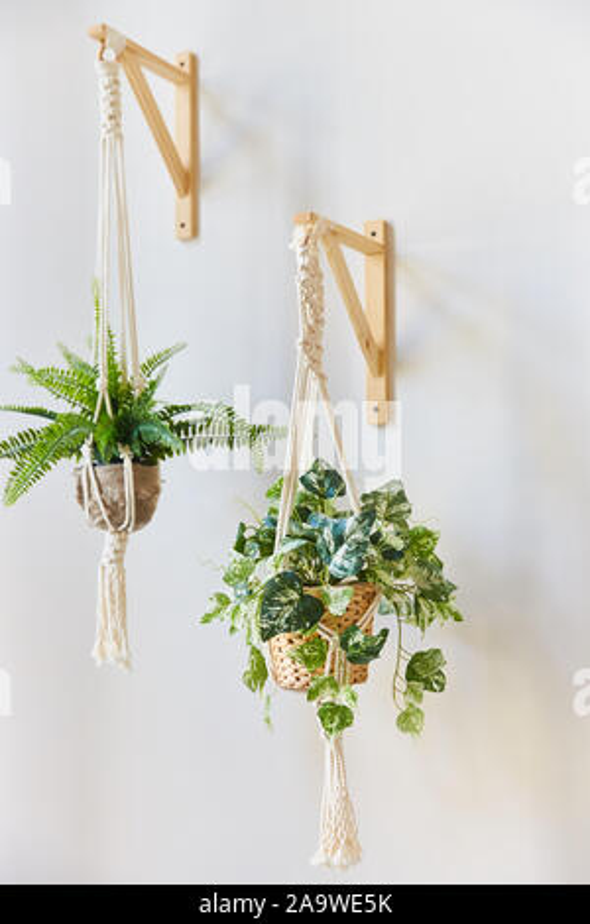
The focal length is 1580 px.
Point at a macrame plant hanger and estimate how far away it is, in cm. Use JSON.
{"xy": [305, 437], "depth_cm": 237.5}
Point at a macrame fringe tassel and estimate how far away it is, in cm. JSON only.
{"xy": [337, 814], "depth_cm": 230.0}
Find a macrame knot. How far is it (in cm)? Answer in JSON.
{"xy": [109, 99], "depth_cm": 240.8}
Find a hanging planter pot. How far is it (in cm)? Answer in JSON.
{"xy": [117, 494], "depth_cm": 243.6}
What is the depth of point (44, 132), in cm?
298.2
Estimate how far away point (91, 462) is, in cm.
244.0
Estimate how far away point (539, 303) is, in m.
2.48
